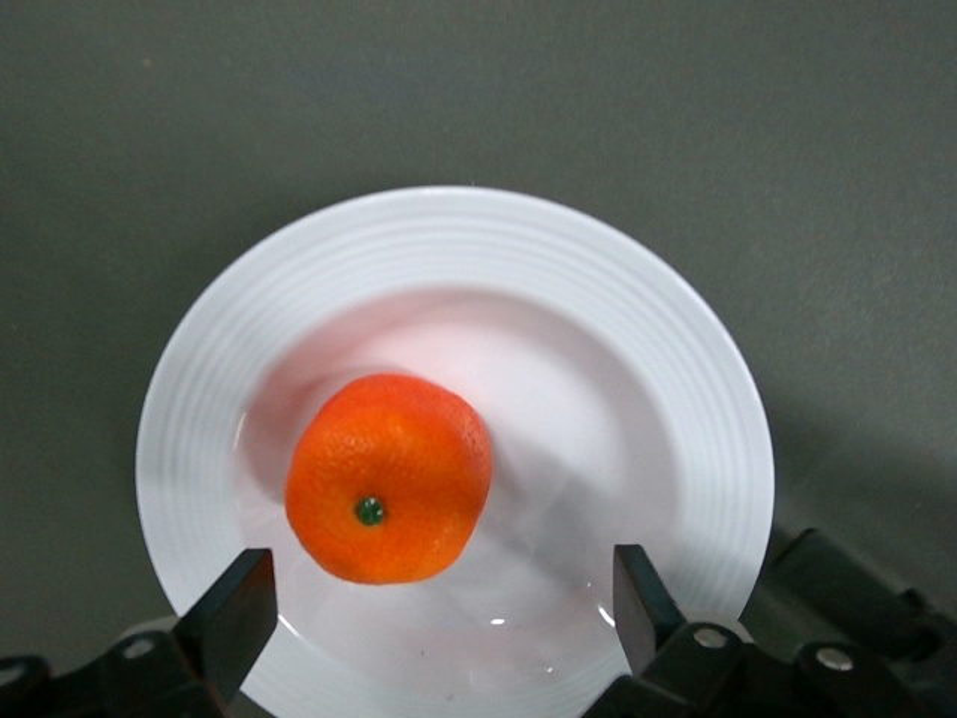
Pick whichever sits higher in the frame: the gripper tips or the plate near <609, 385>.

the plate near <609, 385>

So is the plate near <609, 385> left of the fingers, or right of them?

right

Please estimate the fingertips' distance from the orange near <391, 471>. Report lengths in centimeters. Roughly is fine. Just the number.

4

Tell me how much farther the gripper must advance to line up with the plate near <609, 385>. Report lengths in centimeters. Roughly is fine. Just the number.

4

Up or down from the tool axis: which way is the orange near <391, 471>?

up

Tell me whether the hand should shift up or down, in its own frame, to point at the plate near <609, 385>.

up

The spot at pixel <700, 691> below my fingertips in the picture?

yes

